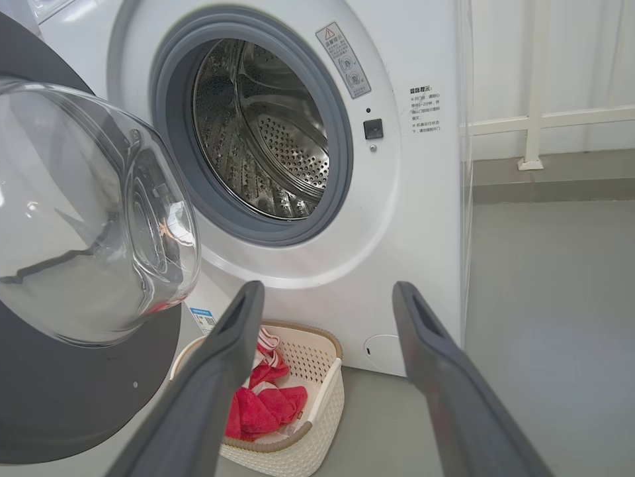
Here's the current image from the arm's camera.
Which sits in front relative to the camera, point 588,159 or point 153,34?
A. point 588,159
B. point 153,34
Answer:
B.
I'm trying to figure out if point 334,52 or point 350,440 is closer to the camera. Which?
A. point 350,440
B. point 334,52
Answer:
B.
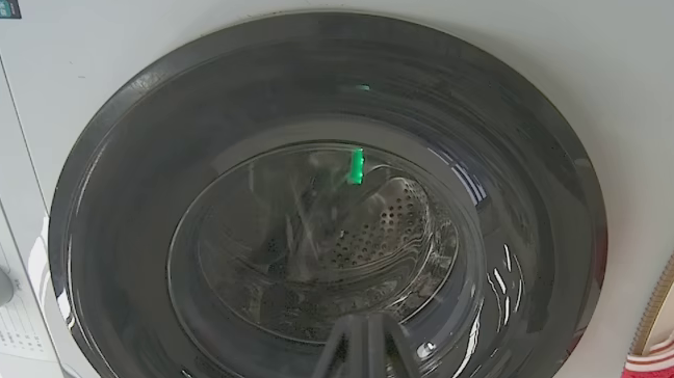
Which sits in front relative to the camera, point 355,228 or point 27,2?
A. point 355,228
B. point 27,2
Answer:
B.
I'm trying to figure out if point 196,285 or point 103,126 is closer to the camera. Which?
A. point 196,285
B. point 103,126
Answer:
B.
